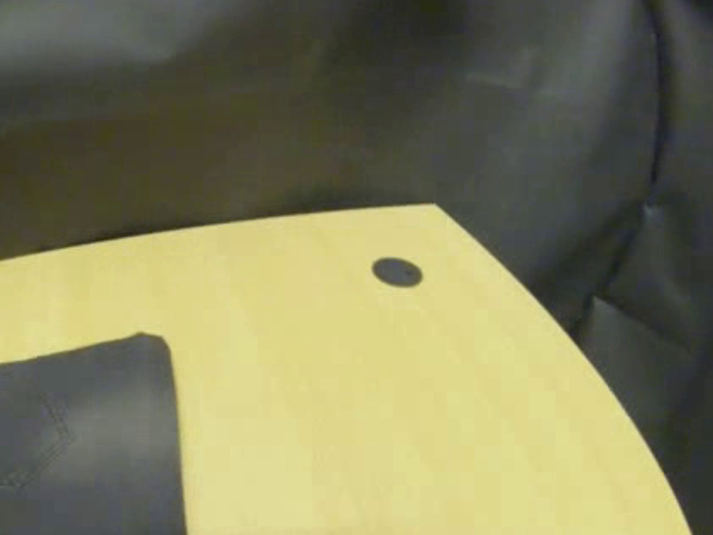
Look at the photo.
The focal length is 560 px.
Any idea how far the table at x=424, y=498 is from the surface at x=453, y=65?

55.0 cm

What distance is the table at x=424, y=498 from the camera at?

35.6 cm

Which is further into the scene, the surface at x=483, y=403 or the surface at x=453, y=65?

the surface at x=453, y=65

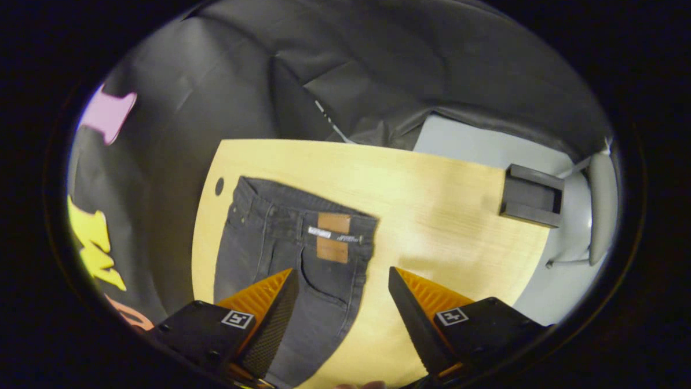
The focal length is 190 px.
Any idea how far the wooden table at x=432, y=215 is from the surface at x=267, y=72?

72.9 cm

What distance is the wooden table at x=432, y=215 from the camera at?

16.4 cm

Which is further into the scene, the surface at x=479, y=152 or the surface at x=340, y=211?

the surface at x=479, y=152

